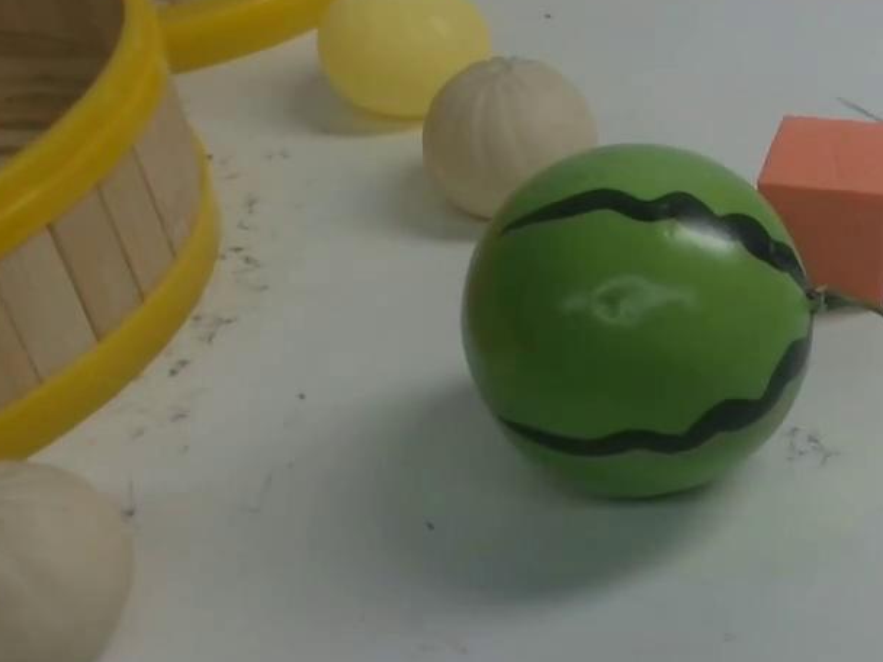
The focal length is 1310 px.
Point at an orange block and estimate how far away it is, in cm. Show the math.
Pixel: (831, 183)
Edges: (818, 285), (840, 119)
Span in pixels = √((840 - 818)² + (285 - 119)²) = 167 px
Actual span ≈ 4.2 cm
Depth = focal length · actual span / span in pixels = 1310 · 4.2 / 167 = 32.9 cm
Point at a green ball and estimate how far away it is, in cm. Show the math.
Pixel: (638, 311)
Edges: (541, 171), (734, 466)
Span in pixels = √((734 - 541)² + (466 - 171)²) = 353 px
Actual span ≈ 7.2 cm
Depth = focal length · actual span / span in pixels = 1310 · 7.2 / 353 = 26.7 cm
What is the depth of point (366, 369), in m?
0.338
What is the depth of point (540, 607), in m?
0.277
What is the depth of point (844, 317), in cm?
33.7
